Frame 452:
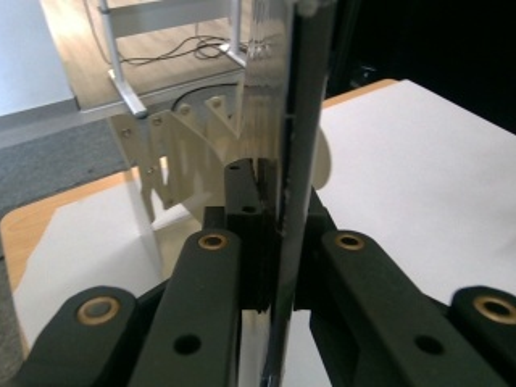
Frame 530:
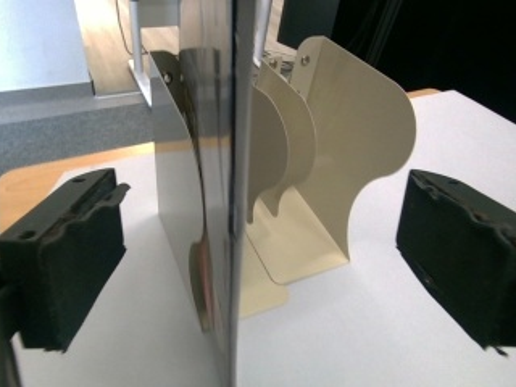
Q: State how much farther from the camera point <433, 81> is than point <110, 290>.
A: 126 cm
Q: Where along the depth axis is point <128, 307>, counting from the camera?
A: 29 cm
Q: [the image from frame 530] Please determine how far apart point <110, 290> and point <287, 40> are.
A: 222 cm
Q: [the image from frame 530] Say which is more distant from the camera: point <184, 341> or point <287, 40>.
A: Point <287, 40>
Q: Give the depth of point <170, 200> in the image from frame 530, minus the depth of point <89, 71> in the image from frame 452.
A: -173 cm
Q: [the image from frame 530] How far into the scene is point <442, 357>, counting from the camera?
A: 30 cm
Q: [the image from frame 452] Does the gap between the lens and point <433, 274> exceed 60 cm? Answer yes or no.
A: No
